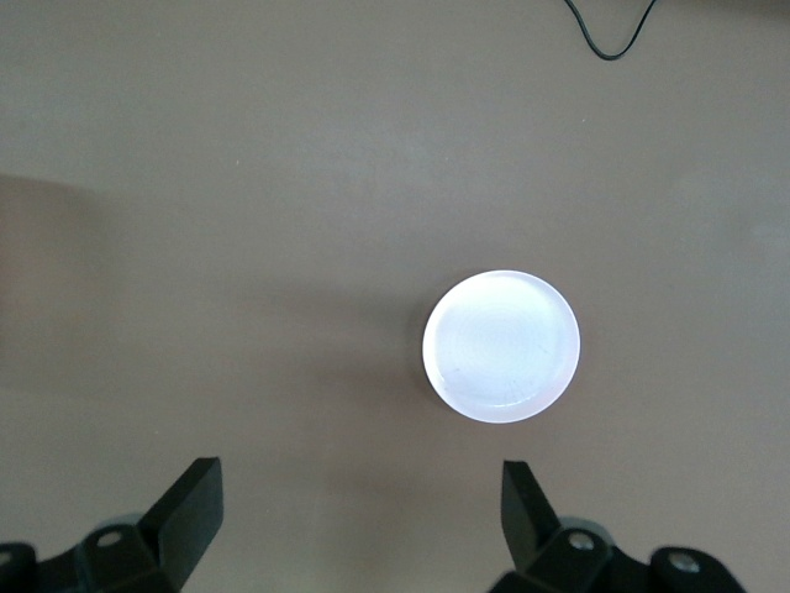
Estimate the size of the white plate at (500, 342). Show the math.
Real span ~ 18.3 cm
Edges: (424, 347), (579, 347)
Span in pixels = 579 - 424 = 155 px
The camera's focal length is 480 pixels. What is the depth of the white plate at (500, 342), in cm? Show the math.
Distance = focal length * real span / span in pixels = 480 * 18.3 / 155 = 56.7 cm
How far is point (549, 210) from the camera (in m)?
0.558
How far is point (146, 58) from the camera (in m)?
0.538
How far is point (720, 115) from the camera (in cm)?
54.0
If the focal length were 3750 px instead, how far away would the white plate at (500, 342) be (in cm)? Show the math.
Distance = focal length * real span / span in pixels = 3750 * 18.3 / 155 = 442.7 cm
